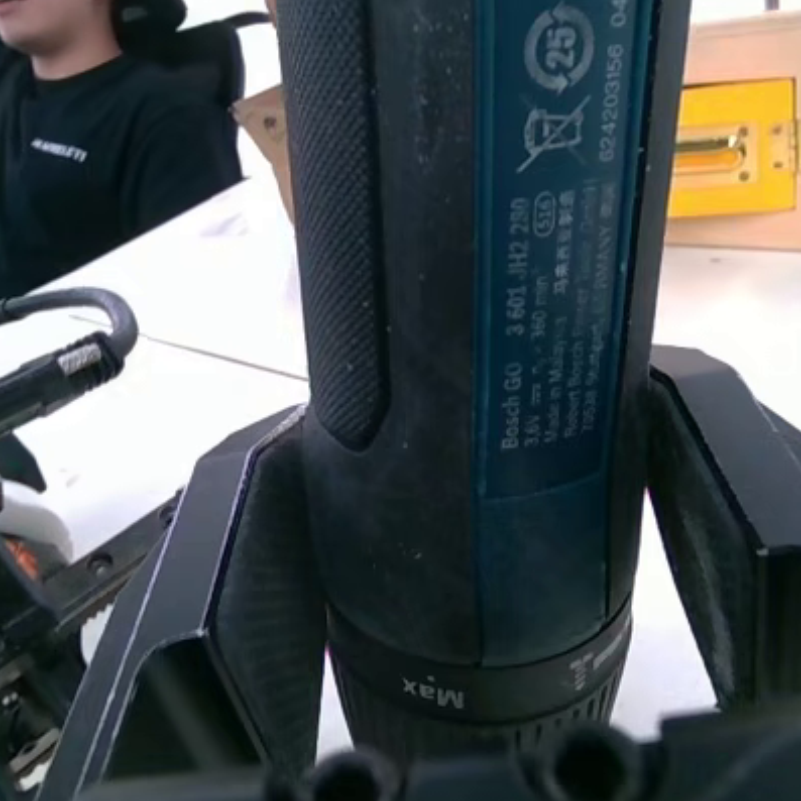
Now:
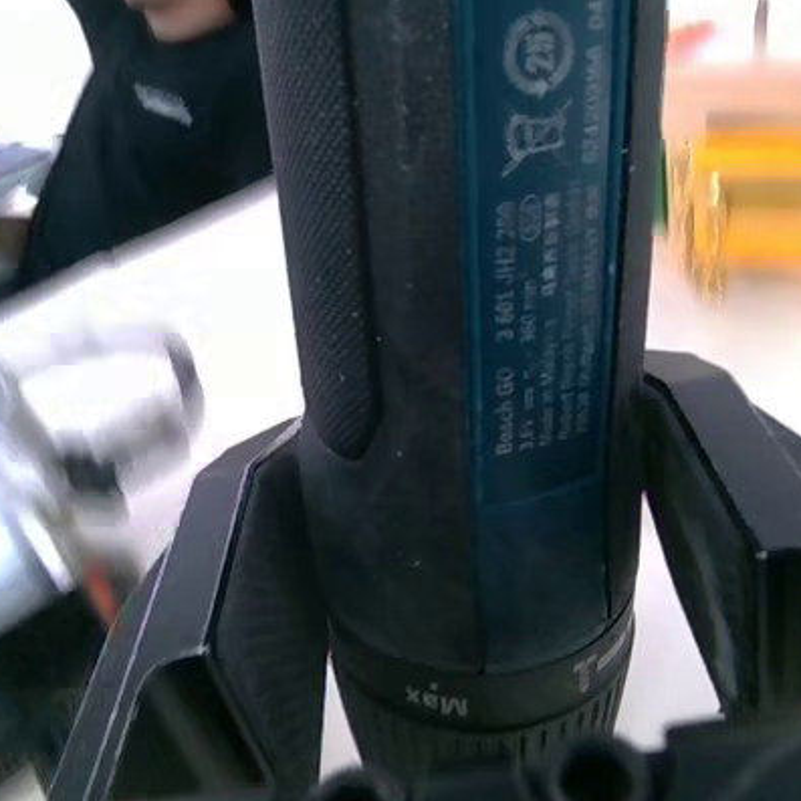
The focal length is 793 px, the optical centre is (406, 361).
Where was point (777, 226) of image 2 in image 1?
[684, 186]
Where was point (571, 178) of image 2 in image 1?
on the gripper
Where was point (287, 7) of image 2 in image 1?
on the gripper
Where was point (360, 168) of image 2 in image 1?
on the gripper
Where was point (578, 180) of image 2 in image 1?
on the gripper
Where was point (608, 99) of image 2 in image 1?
on the gripper
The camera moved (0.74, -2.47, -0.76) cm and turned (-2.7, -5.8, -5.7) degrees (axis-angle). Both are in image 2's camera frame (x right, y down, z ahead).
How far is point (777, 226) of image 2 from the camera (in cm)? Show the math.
Same point in image 1: (684, 186)
Lens distortion: small
Corrected for the turn = (684, 186) rotated by (2.7, 5.8, 5.7) degrees = (801, 172)
Disparity in y = 172 - 226 = -54 px
Pixels from centre = 172 - 361 = -189 px
Depth = (focal length * move down - pixels from centre * move ahead) / disparity = (793 * (-2.47) - (-189) * (-0.76)) / (-54) = (-1958.71 - 143.64) / (-54) = -2102.35 / (-54) = 38.9 cm
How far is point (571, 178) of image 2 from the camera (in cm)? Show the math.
Same point in image 1: it moves with the camera, so can't triangulate
Depth ≈ 6.2 cm
